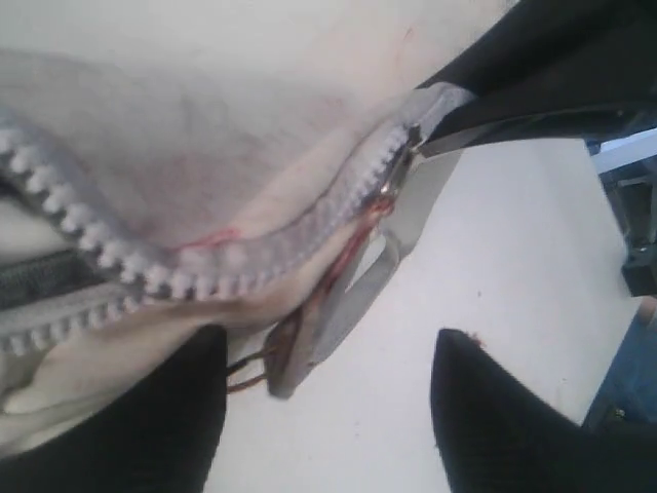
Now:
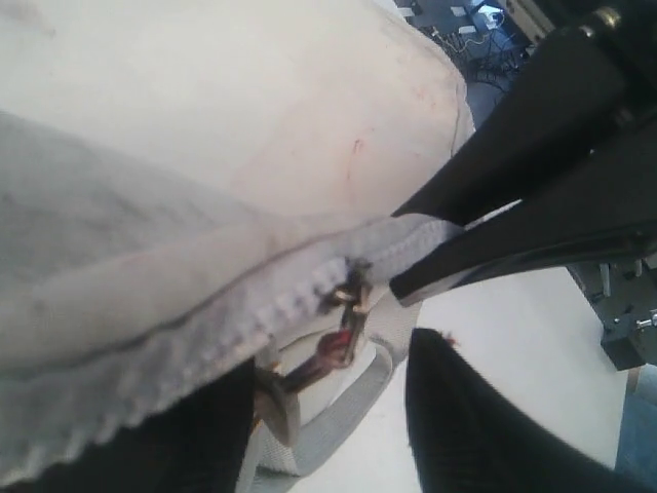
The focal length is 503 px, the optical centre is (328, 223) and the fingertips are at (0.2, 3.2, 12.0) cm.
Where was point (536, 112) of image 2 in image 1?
out of view
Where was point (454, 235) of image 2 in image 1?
[470, 100]
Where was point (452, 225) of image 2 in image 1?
[469, 93]
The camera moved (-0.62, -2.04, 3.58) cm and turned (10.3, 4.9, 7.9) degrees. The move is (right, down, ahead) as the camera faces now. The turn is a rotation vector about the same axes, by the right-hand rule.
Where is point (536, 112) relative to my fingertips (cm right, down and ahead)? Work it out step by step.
Same point in image 1: out of view, so can't triangulate
Depth by eye: about 13.7 cm
Right of the camera = (x - centre x) * depth / focal length = (536 - 328) * 13.7 / 503 = 5.7 cm
Down from the camera = (y - centre y) * depth / focal length = (112 - 223) * 13.7 / 503 = -3.0 cm
From the fingertips = (right, down, depth) - fingertips = (5.7, -3.0, 13.7) - (0.2, 3.2, 12.0) = (5.5, -6.2, 1.7) cm
Between the fingers? no
